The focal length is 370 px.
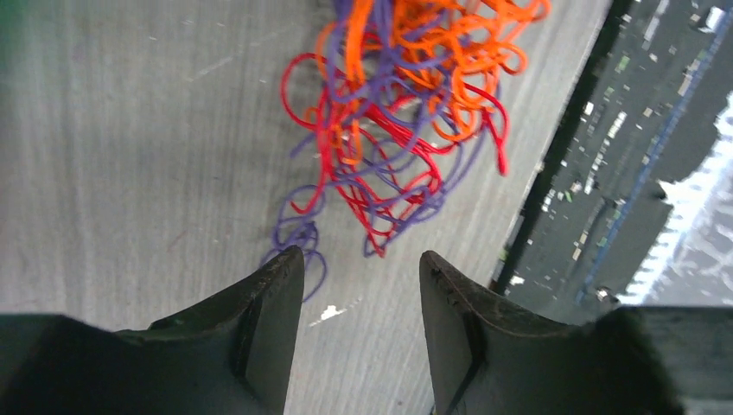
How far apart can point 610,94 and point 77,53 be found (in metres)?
0.253

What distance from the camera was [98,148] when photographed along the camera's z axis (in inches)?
6.13

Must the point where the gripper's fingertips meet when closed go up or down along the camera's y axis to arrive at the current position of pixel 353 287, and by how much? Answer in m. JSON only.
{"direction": "down", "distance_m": 0.028}

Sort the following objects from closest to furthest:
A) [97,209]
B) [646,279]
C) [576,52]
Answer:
[97,209] → [576,52] → [646,279]

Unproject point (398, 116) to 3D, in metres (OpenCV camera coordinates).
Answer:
(0.015, -0.043, 0.173)

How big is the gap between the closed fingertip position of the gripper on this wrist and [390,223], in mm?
56

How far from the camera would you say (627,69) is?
0.655 feet

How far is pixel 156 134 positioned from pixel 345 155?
8.1 centimetres

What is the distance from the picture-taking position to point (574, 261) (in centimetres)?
25.1

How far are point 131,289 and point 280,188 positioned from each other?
91 millimetres

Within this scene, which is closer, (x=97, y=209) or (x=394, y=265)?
(x=97, y=209)

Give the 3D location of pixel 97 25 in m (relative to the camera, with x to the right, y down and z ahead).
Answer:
(-0.101, -0.069, 0.138)

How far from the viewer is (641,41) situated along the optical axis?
0.638 ft

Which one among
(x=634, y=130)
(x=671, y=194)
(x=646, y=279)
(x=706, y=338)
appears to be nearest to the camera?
(x=706, y=338)

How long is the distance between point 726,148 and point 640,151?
0.223 feet

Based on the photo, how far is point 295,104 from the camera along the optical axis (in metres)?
0.167

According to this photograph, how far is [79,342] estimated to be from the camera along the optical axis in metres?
0.036

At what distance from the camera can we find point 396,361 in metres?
0.254

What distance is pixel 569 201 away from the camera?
22.9cm

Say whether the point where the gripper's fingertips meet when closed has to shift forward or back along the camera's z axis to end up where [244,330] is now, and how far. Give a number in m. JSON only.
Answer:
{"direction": "back", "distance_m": 0.075}

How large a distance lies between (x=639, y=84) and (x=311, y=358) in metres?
0.249

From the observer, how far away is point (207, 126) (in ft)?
0.533

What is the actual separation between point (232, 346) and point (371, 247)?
145mm

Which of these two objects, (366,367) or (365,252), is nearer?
(365,252)

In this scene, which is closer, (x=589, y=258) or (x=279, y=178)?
(x=279, y=178)

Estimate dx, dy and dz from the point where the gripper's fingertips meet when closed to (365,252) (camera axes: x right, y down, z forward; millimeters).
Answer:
(2, 6, 61)

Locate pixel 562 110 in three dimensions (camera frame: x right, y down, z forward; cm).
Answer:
(10.7, -5.4, 20.2)
